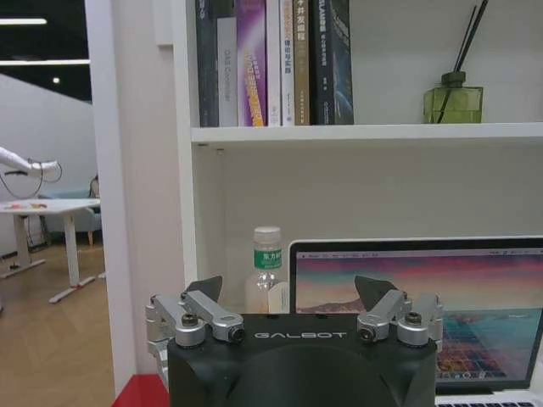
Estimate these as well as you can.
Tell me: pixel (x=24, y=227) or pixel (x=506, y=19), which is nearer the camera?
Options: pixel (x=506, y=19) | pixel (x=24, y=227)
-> pixel (x=506, y=19)
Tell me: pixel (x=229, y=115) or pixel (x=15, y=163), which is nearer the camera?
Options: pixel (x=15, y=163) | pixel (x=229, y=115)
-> pixel (x=229, y=115)
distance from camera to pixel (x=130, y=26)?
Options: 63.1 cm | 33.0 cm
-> 63.1 cm
